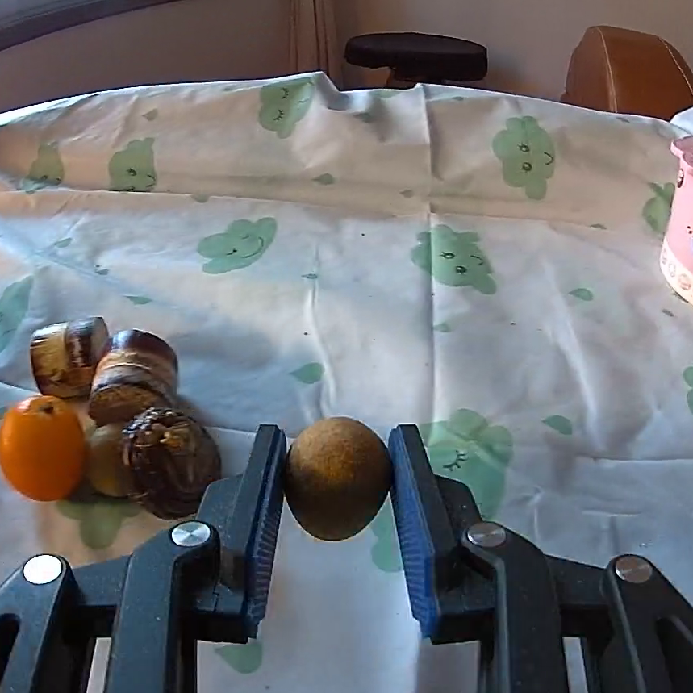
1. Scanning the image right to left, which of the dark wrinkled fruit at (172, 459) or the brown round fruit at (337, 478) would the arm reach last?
The dark wrinkled fruit
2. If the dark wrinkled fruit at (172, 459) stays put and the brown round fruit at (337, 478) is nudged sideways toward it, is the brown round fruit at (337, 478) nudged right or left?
Left
